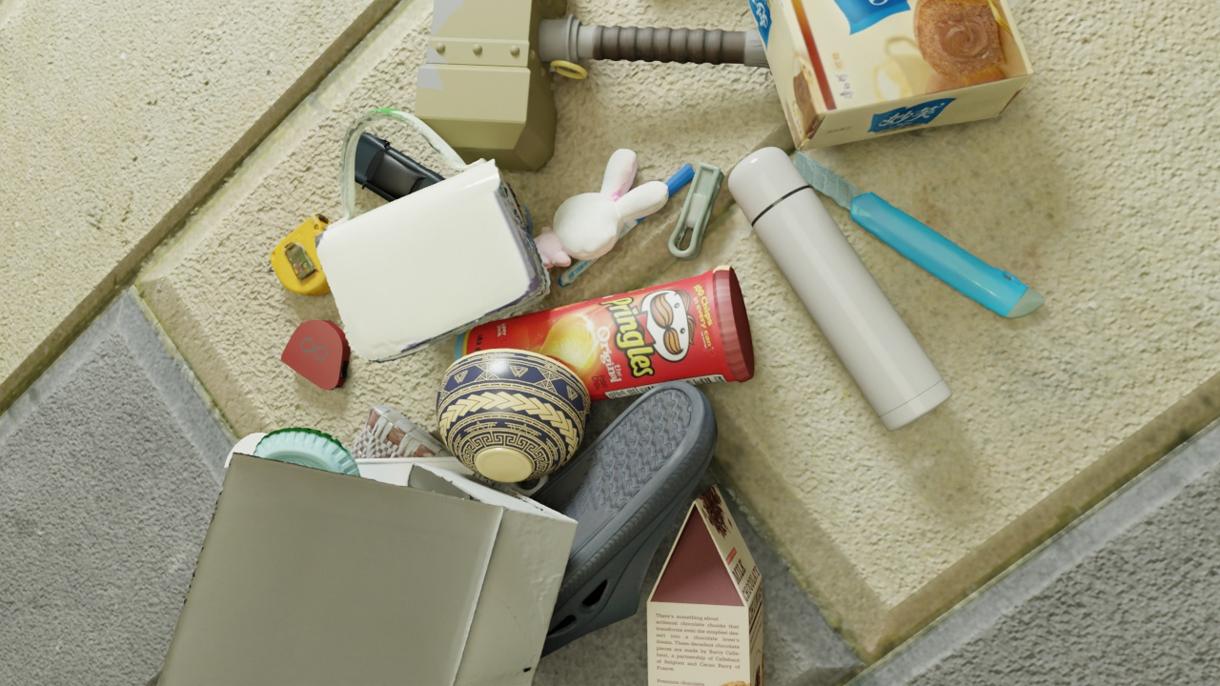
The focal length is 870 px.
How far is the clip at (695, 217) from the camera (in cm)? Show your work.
Endpoints: (710, 164), (679, 259)
Physical span ≈ 7.8 cm
Span in the image = √((710 - 679)² + (259 - 164)²) = 100 px
Distance = focal length × physical span / span in the image = 870 × 7.8 / 100 = 67.9 cm
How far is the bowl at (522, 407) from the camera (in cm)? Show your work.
Endpoints: (436, 409), (589, 409)
Physical span ≈ 11.0 cm
Span in the image = 589 - 436 = 153 px
Distance = focal length × physical span / span in the image = 870 × 11.0 / 153 = 62.5 cm
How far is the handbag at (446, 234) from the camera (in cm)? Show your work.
Endpoints: (372, 110), (456, 333)
Physical span ≈ 17.6 cm
Span in the image = √((456 - 372)² + (333 - 110)²) = 238 px
Distance = focal length × physical span / span in the image = 870 × 17.6 / 238 = 64.3 cm
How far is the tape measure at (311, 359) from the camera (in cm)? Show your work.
Endpoints: (289, 338), (347, 374)
Physical span ≈ 6.0 cm
Span in the image = √((347 - 289)² + (374 - 338)²) = 68 px
Distance = focal length × physical span / span in the image = 870 × 6.0 / 68 = 76.8 cm
